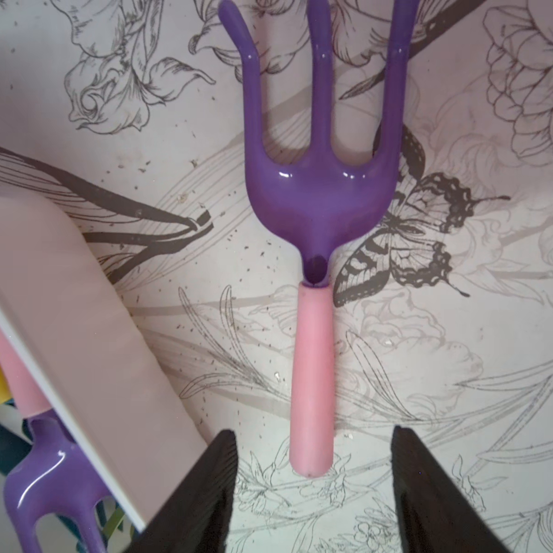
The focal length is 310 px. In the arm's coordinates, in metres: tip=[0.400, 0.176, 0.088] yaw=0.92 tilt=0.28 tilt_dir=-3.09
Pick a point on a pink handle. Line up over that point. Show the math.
Pink handle: at (311, 438)
Spot straight below the gripper: (343, 333)
Offset right in the image ~ -0.013 m
Offset up in the image ~ -0.047 m
Image right, in the arm's axes = (cos(yaw), sin(yaw)) = (cos(0.92), sin(0.92)) = (0.606, 0.796)
Image up, in the arm's axes = (-sin(yaw), cos(yaw)) = (-0.796, 0.606)
Move = offset right * image right + offset up * image up = -0.013 * (0.606, 0.796) + (-0.047) * (-0.796, 0.606) = (0.030, -0.039) m
New position = tip + move = (0.400, 0.176) + (0.030, -0.039) = (0.430, 0.137) m
Distance to move = sqrt(0.030**2 + (-0.039)**2) = 0.049 m
Lined up before moving (within 0.02 m)? 0.049 >= 0.02, so no
